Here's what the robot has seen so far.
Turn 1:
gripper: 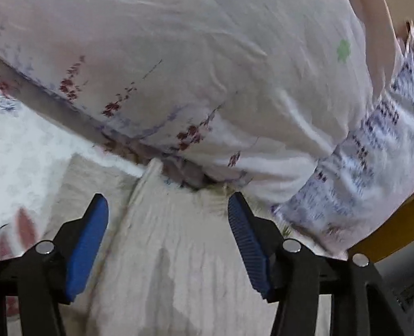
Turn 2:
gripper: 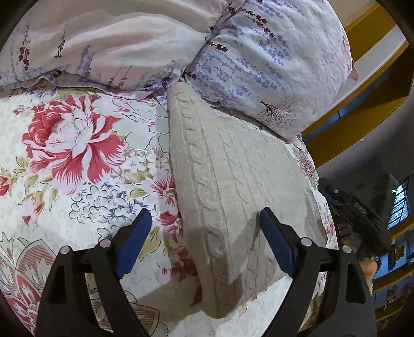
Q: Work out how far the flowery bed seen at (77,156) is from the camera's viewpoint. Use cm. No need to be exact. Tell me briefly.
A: Estimated at 11 centimeters.
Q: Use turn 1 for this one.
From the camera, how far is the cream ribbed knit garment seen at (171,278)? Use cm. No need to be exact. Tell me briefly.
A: Somewhere near 19 centimeters.
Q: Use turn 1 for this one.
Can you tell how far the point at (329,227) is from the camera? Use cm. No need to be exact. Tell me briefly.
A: Around 46 centimeters.
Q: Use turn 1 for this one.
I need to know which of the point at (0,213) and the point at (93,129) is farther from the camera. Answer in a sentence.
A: I think the point at (93,129).
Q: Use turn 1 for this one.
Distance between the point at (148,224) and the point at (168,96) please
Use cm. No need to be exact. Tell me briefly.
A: Around 10 centimeters.
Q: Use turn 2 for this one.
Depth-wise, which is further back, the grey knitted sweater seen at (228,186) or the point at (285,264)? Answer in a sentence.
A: I think the grey knitted sweater seen at (228,186).
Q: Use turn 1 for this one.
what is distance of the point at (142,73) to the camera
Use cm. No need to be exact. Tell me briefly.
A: Roughly 15 centimeters.
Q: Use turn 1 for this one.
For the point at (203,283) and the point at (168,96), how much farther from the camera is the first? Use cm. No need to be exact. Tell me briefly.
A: Close to 4 centimeters.
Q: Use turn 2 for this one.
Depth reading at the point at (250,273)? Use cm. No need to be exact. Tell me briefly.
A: Somewhere near 10 centimeters.
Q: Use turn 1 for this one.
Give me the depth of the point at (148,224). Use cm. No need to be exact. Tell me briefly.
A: Depth: 20 centimeters.
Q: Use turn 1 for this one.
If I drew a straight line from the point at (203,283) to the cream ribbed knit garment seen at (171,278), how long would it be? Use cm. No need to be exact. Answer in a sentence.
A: It comes to 4 centimeters.
